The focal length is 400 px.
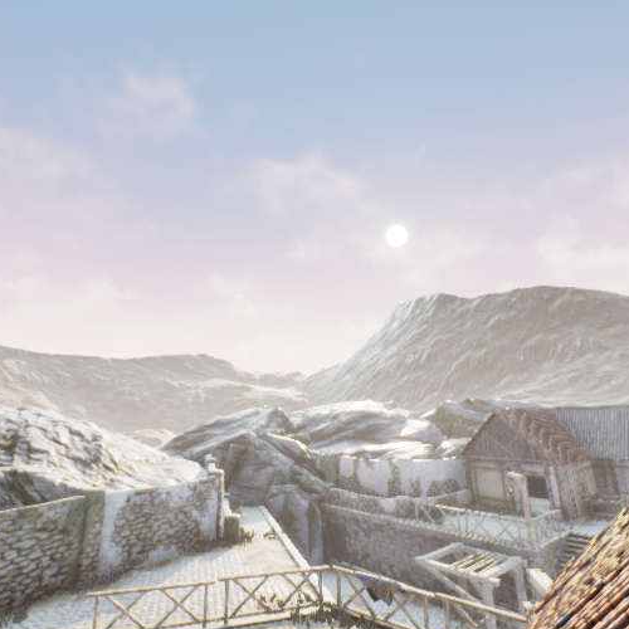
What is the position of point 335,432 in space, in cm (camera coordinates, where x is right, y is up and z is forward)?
(199, -1135, 3912)

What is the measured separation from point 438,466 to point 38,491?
70.7 ft

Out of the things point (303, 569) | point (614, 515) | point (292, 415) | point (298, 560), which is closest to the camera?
point (303, 569)

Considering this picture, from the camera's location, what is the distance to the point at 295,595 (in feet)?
45.8

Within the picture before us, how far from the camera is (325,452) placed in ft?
115

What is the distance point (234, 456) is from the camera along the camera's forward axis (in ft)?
99.4

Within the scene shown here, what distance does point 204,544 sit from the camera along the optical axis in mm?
19228

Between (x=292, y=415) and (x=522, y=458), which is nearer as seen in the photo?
(x=522, y=458)

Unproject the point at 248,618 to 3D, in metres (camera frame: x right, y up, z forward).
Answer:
(-1.98, -9.10, 12.38)

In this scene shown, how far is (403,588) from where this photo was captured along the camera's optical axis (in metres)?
11.6

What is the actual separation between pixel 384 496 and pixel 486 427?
7812mm

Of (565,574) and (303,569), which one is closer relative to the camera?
(565,574)

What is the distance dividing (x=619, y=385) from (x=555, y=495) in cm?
6955

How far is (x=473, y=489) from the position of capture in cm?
2633

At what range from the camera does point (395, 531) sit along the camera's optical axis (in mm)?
23399

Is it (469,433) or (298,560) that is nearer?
(298,560)

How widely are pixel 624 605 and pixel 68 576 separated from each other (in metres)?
17.9

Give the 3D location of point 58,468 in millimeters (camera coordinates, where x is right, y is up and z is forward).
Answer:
(-12490, -7542, 19925)

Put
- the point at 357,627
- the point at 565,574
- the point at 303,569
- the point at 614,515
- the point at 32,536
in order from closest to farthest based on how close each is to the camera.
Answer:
the point at 565,574 < the point at 357,627 < the point at 303,569 < the point at 32,536 < the point at 614,515

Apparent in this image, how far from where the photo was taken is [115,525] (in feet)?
53.6

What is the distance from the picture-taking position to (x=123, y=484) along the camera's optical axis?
22.0m

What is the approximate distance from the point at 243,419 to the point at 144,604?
2558 centimetres

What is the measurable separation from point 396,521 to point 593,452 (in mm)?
13418
